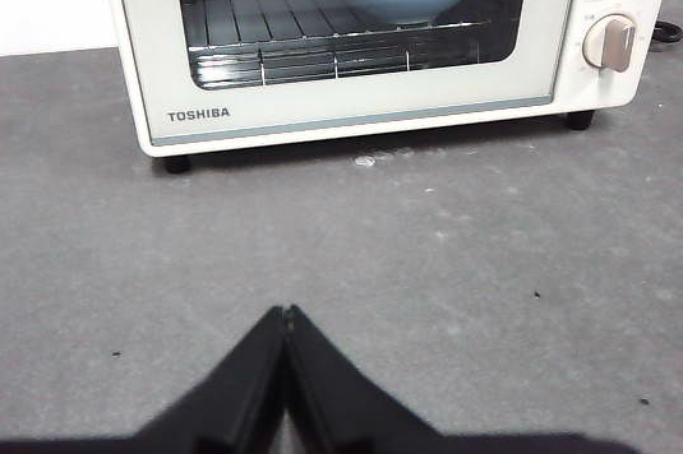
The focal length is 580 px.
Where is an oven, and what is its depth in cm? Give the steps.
Location: (375, 92)
Edges: (118, 36), (655, 36)
Span in the image = 655 − 118 = 537 px
Real span ≈ 35.4 cm
Depth = focal length × real span ÷ span in the image = 580 × 35.4 ÷ 537 = 38.2 cm
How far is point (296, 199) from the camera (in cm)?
38.8
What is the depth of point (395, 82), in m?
0.396
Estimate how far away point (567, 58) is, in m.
0.397
